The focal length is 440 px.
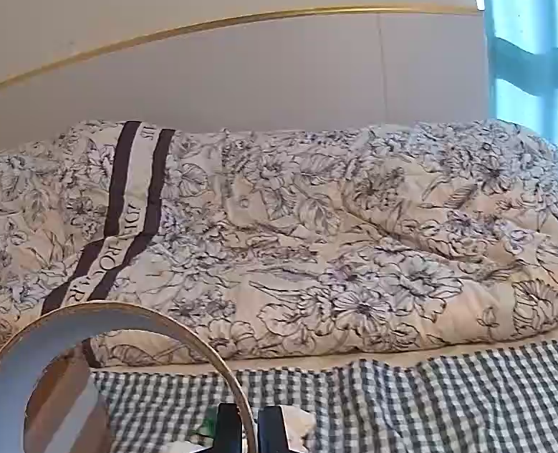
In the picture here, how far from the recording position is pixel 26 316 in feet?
2.300

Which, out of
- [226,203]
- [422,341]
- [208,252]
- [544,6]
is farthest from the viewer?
[544,6]

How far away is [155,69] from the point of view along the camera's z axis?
130.6 centimetres

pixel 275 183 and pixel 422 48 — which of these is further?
pixel 422 48

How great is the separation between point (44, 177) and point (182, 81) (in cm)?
54.7

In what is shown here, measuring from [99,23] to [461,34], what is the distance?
1.131m

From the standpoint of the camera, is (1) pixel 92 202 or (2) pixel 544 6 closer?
(1) pixel 92 202

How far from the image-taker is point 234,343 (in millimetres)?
634

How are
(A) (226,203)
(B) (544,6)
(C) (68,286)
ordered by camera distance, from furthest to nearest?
(B) (544,6), (A) (226,203), (C) (68,286)

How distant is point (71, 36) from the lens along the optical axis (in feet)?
4.248

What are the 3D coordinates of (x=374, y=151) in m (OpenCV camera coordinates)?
(0.201, -0.161, 0.908)

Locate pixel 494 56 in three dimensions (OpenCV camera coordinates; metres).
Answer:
(0.690, -0.571, 1.235)

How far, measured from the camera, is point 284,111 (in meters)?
1.311

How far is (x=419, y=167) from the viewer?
831mm

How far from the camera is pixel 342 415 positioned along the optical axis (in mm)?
512

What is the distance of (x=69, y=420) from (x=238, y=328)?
0.964 feet

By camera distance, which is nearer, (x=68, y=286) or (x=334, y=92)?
(x=68, y=286)

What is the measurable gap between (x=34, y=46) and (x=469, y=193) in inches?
56.97

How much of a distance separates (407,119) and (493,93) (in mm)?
329

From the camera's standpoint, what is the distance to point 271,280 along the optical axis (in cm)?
70.6

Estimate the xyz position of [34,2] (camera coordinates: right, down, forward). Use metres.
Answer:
(-0.837, -0.849, 1.264)

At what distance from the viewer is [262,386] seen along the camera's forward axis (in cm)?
57.7

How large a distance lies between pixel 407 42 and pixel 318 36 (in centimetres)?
26.2
